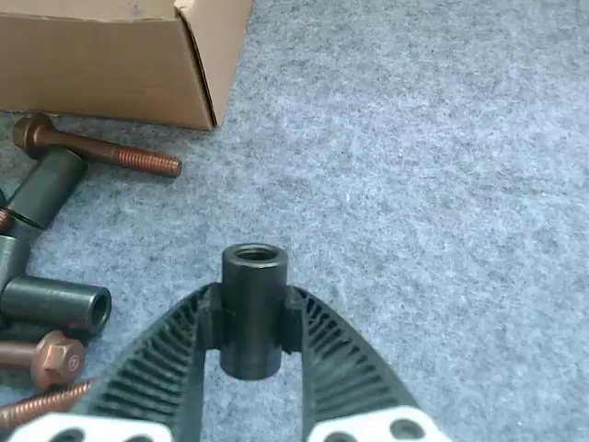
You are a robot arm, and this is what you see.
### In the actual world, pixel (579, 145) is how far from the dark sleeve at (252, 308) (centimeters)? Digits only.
16.7

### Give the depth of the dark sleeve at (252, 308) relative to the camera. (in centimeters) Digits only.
11.1

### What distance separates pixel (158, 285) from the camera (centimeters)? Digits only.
16.3

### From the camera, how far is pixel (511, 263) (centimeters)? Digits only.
16.5

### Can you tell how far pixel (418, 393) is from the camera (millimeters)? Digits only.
147

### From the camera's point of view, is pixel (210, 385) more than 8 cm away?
yes

